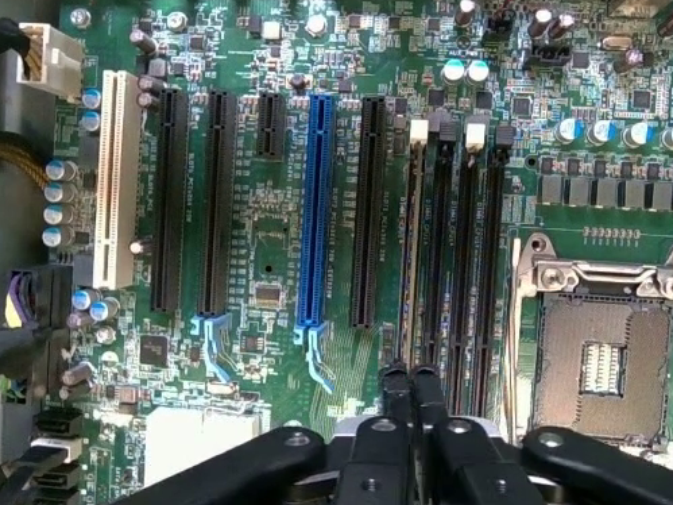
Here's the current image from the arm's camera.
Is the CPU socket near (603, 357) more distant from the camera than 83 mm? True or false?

true

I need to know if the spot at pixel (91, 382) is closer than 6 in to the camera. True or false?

false

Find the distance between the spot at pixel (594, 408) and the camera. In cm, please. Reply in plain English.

Along the camera's viewing axis, the spot at pixel (594, 408) is 20.4 cm out.

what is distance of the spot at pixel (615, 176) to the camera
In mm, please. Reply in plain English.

The spot at pixel (615, 176) is at a depth of 199 mm.

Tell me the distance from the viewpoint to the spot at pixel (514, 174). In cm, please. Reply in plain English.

The distance from the camera to the spot at pixel (514, 174) is 20.5 cm.

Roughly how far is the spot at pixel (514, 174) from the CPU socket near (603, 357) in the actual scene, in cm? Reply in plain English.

The actual distance between the spot at pixel (514, 174) and the CPU socket near (603, 357) is close to 7.9 cm.

